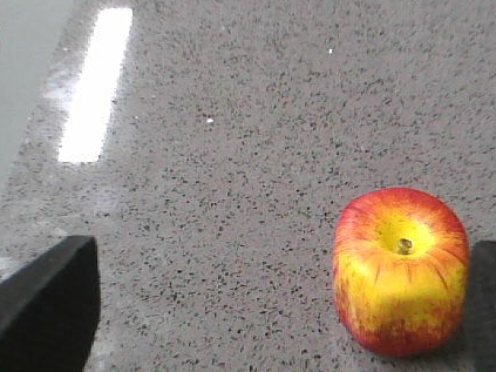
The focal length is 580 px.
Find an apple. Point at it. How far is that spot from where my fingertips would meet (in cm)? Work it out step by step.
Where the fingertips would meet: pixel (286, 280), depth: about 12.0 cm
Apple: pixel (401, 242), depth: about 26.4 cm
Forward = object depth - fingertip depth = 26.4 - 12.0 = 14.4 cm
Right of the fingertips: about 5.2 cm
Down from the fingertips: about 1.8 cm
Straight-line distance = sqrt(forward^2 + right^2 + down^2) = sqrt(14.4^2 + 5.2^2 + 1.8^2) = 15.4 cm
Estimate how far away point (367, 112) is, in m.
0.403
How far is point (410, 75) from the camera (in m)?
0.425
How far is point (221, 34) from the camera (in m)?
0.462
